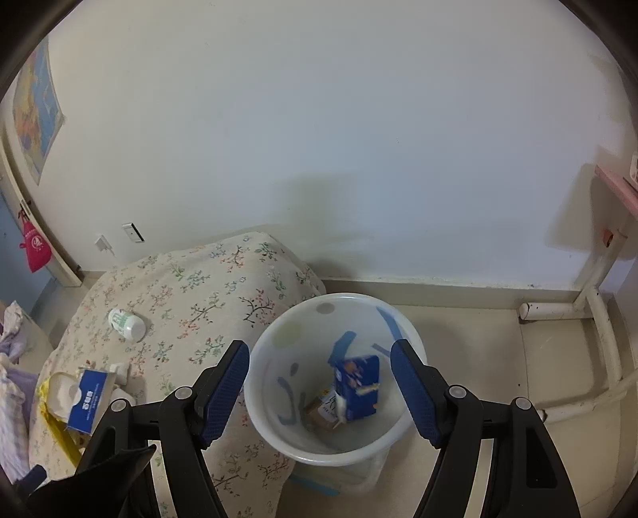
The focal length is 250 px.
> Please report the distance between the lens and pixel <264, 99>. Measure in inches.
Looking through the camera, pixel <264, 99> is about 12.6 inches away.
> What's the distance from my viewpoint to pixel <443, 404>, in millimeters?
Measured from the camera, pixel <443, 404> is 67 millimeters away.
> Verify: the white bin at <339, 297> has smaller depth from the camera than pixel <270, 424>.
No.
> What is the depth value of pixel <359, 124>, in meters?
The distance from the camera to pixel <359, 124> is 0.323 meters.
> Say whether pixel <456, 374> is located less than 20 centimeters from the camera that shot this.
No.
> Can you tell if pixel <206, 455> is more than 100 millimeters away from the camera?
Yes.
